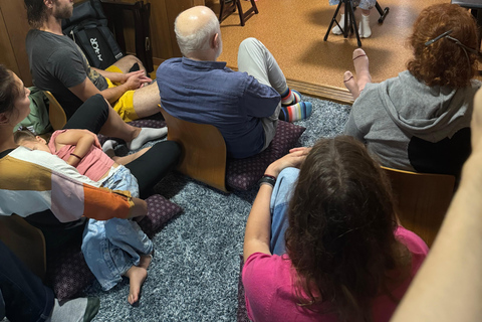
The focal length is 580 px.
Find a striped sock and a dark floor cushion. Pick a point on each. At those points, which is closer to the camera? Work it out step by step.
Striped sock: pixel (295, 112), depth ≈ 297.2 cm
Dark floor cushion: pixel (75, 264), depth ≈ 228.6 cm
Compare the depths: 228.6 < 297.2
Closer to the camera: dark floor cushion
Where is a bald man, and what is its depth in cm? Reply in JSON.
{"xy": [227, 87], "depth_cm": 234.3}
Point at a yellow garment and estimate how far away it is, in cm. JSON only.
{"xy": [124, 100], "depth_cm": 304.3}
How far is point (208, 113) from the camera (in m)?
2.421
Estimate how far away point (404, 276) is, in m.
1.616
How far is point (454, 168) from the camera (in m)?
2.111
